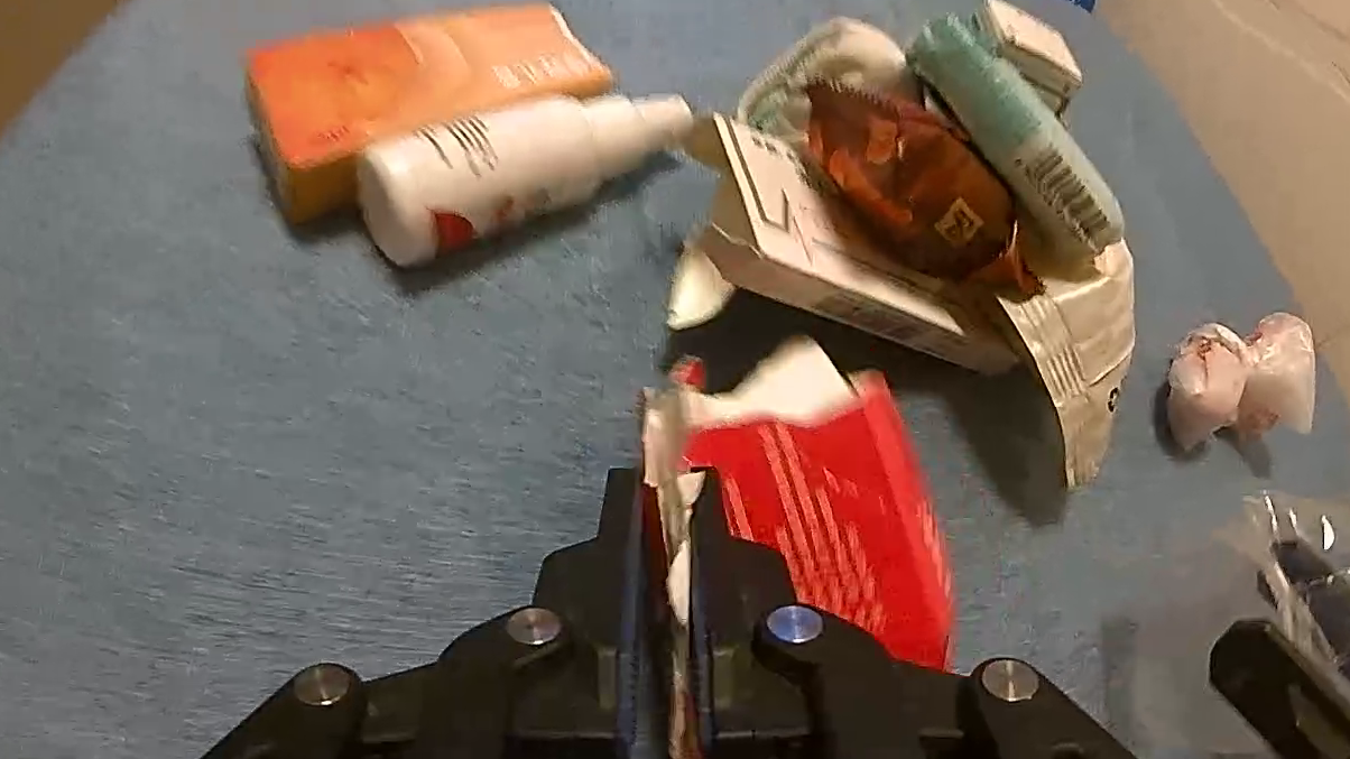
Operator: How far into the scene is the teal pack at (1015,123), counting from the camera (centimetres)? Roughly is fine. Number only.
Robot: 15
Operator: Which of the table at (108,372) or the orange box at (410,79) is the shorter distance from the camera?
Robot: table
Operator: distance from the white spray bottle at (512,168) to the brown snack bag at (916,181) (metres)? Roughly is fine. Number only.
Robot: 0.10
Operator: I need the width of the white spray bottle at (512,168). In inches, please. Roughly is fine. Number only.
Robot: 1
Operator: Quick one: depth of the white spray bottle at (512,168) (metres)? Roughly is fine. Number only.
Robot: 0.16
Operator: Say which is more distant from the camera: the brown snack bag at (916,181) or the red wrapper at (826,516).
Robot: brown snack bag
